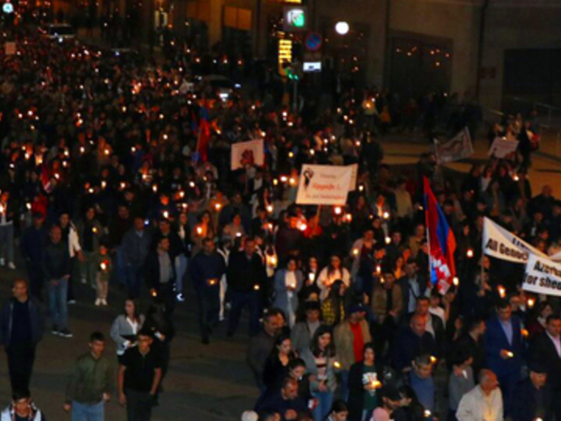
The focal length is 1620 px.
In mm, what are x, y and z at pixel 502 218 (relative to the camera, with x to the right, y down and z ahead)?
(2928, 112, 21336)

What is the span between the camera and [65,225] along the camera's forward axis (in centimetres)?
1937

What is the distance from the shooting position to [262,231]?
66.5ft

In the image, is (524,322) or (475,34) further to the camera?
(475,34)

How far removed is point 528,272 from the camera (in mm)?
14931

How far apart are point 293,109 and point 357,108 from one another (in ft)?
18.0

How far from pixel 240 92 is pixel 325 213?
27722 mm

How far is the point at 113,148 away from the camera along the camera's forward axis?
28.8m

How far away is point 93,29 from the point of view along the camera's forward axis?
7794cm

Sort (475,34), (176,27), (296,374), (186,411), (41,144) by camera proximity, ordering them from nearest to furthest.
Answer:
(296,374), (186,411), (41,144), (475,34), (176,27)

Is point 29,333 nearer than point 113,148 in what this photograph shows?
Yes

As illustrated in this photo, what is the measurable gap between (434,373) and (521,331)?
37.8 inches

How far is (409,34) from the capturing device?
45.7m

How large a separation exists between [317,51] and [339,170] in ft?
35.8

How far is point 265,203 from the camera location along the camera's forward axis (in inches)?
877

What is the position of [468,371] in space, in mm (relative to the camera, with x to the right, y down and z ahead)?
(1675, 1435, 14455)

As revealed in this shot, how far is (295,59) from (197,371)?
3198 centimetres

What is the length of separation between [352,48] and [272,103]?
8724 mm

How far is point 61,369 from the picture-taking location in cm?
1736

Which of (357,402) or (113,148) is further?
(113,148)

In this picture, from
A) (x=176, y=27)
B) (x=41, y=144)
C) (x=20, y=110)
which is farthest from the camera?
(x=176, y=27)

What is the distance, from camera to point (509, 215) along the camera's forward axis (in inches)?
848

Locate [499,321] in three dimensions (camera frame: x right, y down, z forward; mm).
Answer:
(2107, 1064, 15574)
